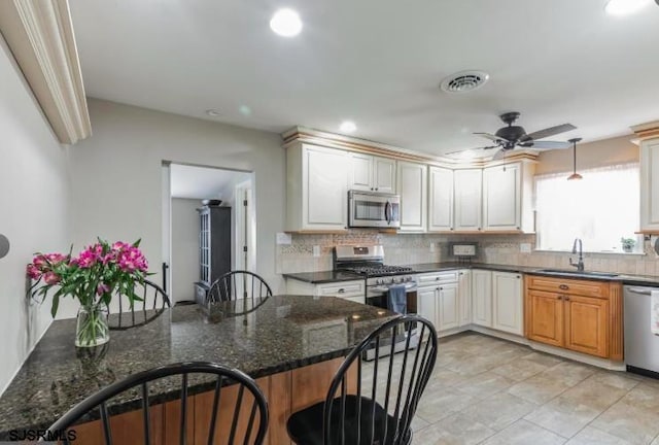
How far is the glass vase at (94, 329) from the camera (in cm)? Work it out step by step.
Edge pixels: (93, 305), (93, 347)
Actual span ≈ 16.0 cm
Apparent span = 347 − 305 = 42 px
Focal length ≈ 340 px
Depth = focal length × actual span / apparent span = 340 × 16.0 / 42 = 129.5 cm
